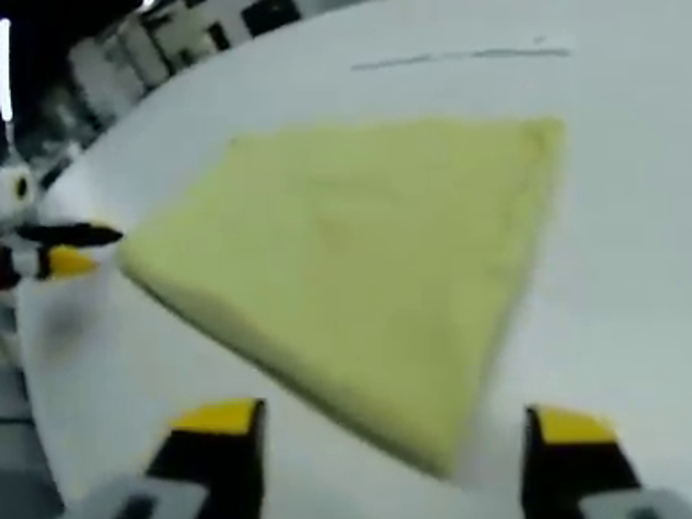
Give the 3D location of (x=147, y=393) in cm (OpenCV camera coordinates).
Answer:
(-13.0, 8.8, 20.9)

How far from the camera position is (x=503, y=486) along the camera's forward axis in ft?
0.35

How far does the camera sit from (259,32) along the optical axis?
232.1 centimetres

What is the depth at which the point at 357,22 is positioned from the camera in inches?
29.05

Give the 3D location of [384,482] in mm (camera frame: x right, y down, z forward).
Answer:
(12, 87, 126)

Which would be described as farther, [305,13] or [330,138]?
[305,13]

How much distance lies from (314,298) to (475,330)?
0.09 m

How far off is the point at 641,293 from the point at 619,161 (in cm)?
10.0

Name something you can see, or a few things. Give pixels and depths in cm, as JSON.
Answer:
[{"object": "garment", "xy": [362, 241], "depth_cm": 21.9}]

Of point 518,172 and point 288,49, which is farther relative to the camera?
point 288,49

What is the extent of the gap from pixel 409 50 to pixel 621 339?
1.497 ft

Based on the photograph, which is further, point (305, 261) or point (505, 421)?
point (305, 261)

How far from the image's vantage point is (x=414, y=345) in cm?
16.3

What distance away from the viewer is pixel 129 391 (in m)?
0.22

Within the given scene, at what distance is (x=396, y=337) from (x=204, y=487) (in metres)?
0.12

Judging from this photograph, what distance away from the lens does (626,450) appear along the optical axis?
93 mm

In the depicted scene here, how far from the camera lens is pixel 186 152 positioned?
518 mm

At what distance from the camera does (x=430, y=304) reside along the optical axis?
0.568 feet
